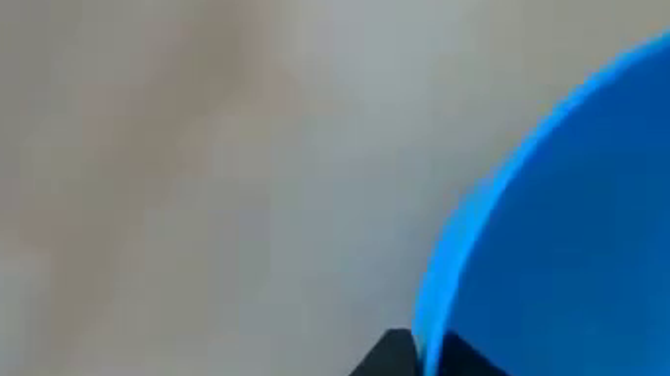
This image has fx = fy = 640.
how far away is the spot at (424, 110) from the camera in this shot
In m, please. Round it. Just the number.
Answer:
0.14
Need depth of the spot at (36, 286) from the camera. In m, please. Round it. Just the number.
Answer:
0.12
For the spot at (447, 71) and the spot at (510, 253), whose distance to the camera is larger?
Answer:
spot at (447, 71)
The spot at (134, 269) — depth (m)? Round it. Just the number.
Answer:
0.13
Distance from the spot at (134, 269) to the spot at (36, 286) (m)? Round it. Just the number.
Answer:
0.02
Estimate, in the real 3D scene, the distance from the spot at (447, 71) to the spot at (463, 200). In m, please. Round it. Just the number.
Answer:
0.03
